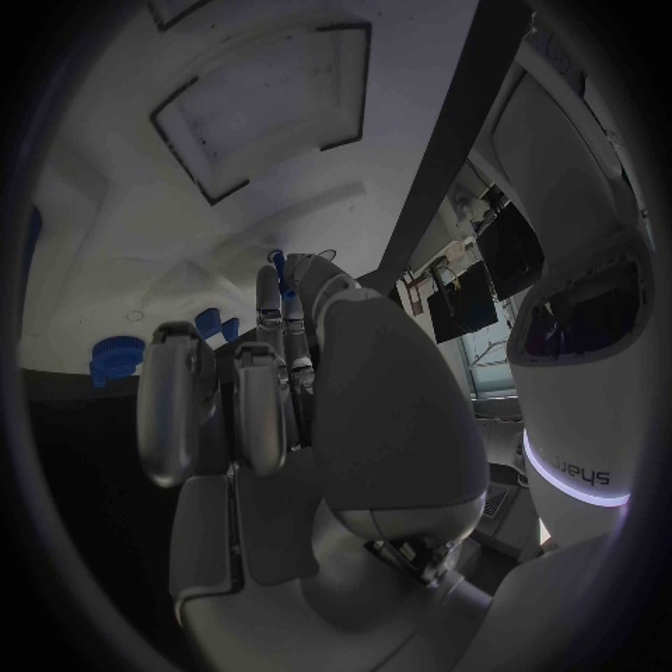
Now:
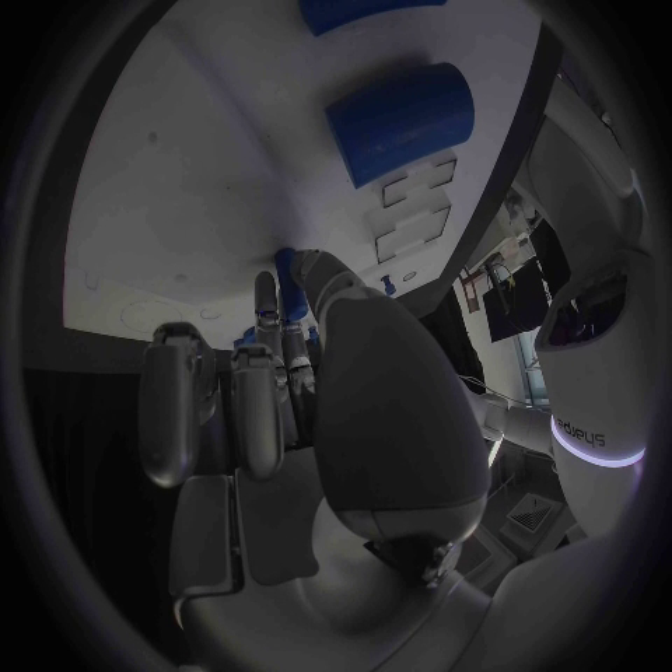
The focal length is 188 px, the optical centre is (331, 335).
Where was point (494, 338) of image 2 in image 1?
[439, 339]
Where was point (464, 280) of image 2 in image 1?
[408, 284]
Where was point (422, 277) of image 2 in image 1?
[350, 265]
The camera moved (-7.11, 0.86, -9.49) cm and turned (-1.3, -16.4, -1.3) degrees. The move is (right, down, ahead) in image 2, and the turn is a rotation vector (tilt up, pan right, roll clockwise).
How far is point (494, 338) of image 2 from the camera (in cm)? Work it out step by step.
Same point in image 1: (439, 339)
Lens distortion: too large to triangulate
Depth ≈ 115.9 cm
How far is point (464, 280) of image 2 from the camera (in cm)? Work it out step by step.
Same point in image 1: (408, 284)
Lens distortion: too large to triangulate
Depth ≈ 208.8 cm
